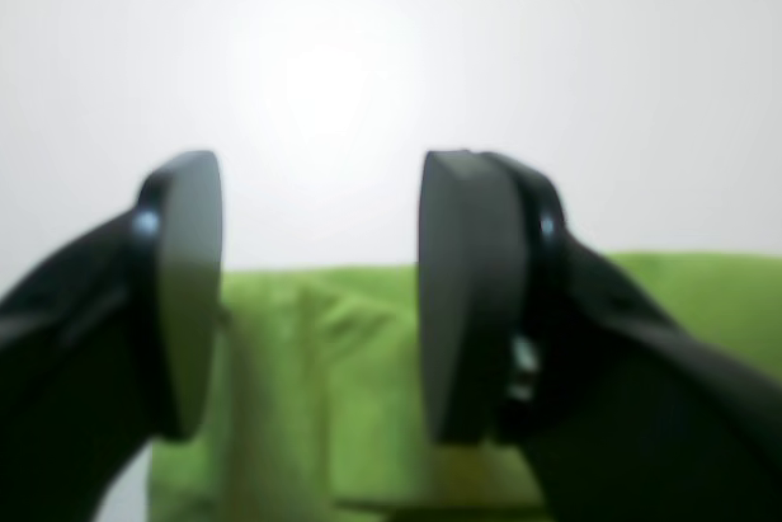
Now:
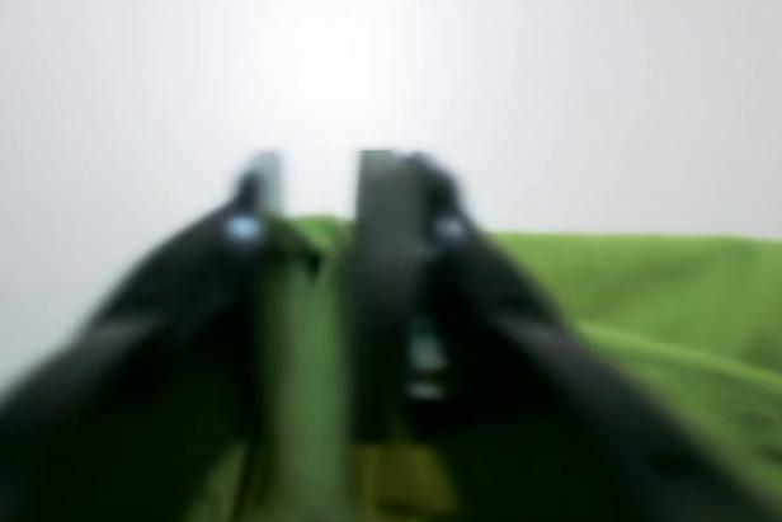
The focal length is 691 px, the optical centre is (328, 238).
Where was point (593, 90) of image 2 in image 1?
[529, 134]
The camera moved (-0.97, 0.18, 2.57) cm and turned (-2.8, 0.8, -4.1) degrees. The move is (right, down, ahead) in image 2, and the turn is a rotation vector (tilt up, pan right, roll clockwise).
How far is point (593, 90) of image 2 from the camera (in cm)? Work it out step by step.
Same point in image 1: (529, 134)
Lens distortion: small
With the camera's turn undone = (529, 134) rotated by (2.8, -0.8, 4.1) degrees = (528, 114)
Shift in x = 528 - 593 = -65 px
Pixels from centre = 528 - 328 = 200 px
Depth = (focal length * move right - pixels from centre * move ahead) / shift = (691 * (-0.97) - 200 * 2.57) / (-65) = (-670.27 - 514) / (-65) = -1184.27 / (-65) = 18.2 cm
